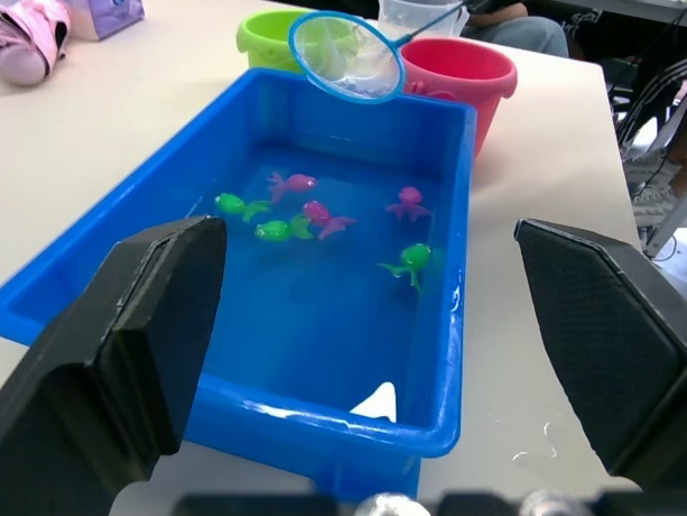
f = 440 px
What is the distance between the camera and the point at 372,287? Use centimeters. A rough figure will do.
27 centimeters
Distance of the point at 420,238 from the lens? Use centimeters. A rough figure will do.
31 centimeters
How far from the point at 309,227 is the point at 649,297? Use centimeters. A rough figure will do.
26 centimeters
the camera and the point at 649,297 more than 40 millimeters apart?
yes
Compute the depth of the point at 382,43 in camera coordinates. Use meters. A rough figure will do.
0.31 meters
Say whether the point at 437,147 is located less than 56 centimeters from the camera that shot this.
yes
